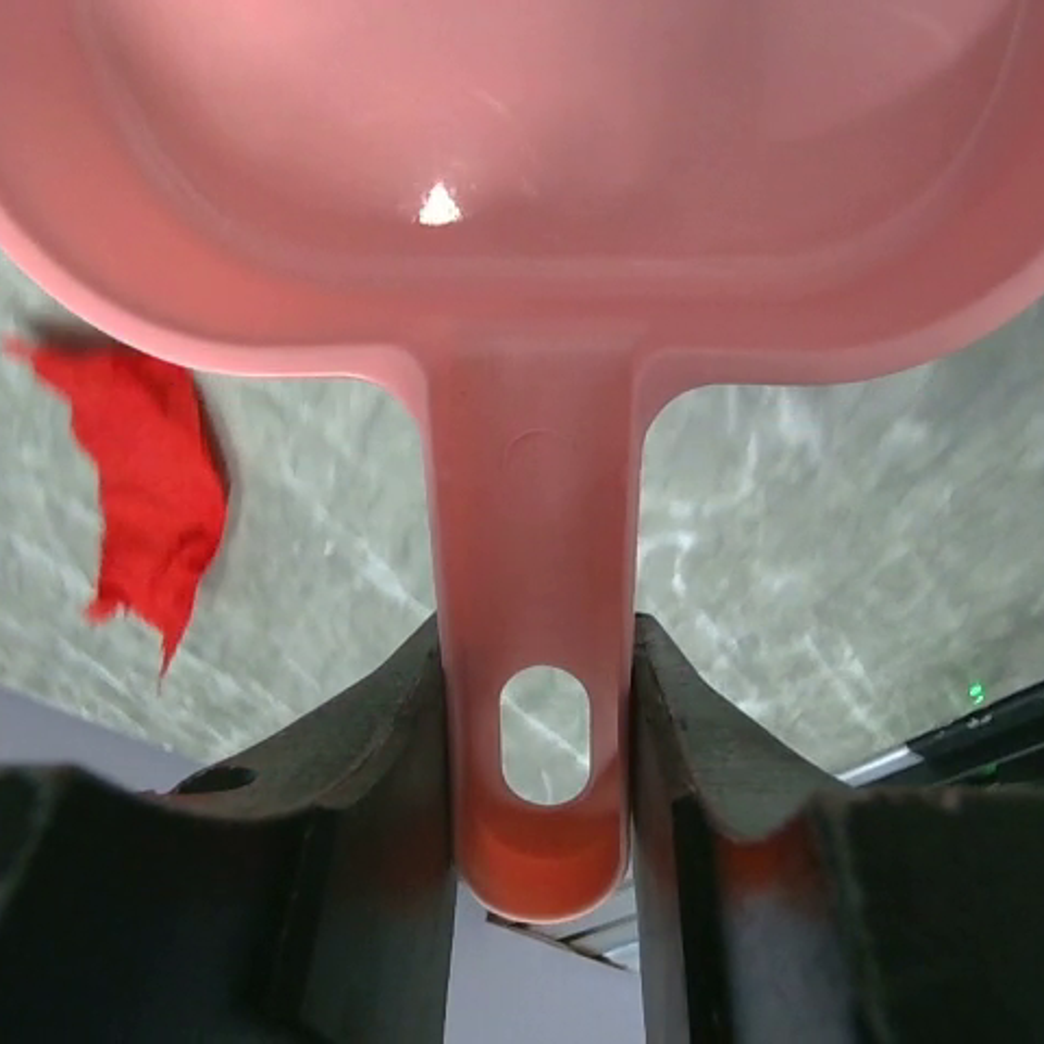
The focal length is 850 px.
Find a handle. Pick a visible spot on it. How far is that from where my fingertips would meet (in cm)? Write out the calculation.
Where the fingertips would meet: pixel (556, 628), depth ~ 14.9 cm
Handle: pixel (533, 429), depth ~ 10.0 cm
Ahead = object depth - fingertip depth = 10.0 - 14.9 = -4.9 cm
Right of the fingertips ~ -0.1 cm
Down from the fingertips ~ -2.9 cm
Distance = sqrt(ahead**2 + right**2 + down**2) = sqrt((-4.9)**2 + (-0.1)**2 + (-2.9)**2) = 5.7 cm
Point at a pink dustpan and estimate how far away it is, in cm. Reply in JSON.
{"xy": [553, 216], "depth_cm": 11.8}
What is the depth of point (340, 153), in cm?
11.5
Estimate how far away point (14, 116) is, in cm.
9.5
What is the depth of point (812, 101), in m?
0.111
